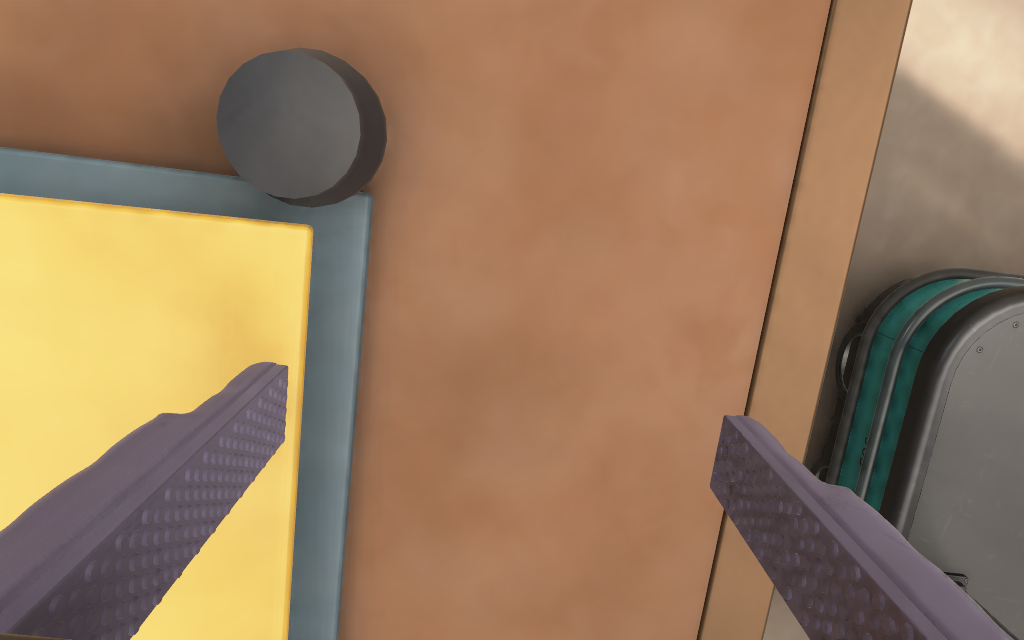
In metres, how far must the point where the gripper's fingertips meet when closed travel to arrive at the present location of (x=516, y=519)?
0.10

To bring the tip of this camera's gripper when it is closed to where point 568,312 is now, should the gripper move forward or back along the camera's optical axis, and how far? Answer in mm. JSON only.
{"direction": "forward", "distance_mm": 70}

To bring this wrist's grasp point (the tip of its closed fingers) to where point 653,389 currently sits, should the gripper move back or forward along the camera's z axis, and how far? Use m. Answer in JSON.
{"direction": "forward", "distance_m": 0.079}

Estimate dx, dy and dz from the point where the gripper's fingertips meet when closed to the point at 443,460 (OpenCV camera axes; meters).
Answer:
(-0.027, 0.027, 0.083)

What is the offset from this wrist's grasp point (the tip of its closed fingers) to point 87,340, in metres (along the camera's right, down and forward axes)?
(-0.129, -0.026, 0.007)

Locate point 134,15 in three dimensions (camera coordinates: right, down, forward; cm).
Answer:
(-13.6, -11.0, 24.8)

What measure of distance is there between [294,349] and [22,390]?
8.2cm

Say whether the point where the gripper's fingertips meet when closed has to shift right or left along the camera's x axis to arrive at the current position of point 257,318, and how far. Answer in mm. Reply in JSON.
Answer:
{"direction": "left", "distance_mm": 80}

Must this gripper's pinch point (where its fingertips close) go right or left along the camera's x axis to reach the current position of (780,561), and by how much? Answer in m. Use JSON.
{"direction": "right", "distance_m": 0.065}

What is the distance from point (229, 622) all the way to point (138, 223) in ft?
0.47

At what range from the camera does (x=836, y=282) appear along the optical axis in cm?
27.4

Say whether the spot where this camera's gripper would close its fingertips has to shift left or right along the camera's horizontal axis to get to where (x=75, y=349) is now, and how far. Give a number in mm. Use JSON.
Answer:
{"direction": "left", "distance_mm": 133}

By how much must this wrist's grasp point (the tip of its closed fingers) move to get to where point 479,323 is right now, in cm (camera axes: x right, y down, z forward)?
(-1.1, -3.1, 7.1)

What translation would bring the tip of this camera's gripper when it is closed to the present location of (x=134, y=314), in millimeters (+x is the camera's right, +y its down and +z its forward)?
(-115, -34, 8)

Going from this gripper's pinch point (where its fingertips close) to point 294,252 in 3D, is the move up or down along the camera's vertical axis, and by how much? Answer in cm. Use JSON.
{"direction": "up", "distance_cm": 5.4}

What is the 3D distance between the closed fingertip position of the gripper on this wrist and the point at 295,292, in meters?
0.08

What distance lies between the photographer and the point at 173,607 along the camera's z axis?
23.9 centimetres

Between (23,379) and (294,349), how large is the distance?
0.265 ft

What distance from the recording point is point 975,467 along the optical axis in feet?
2.95

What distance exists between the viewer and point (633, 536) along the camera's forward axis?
299mm
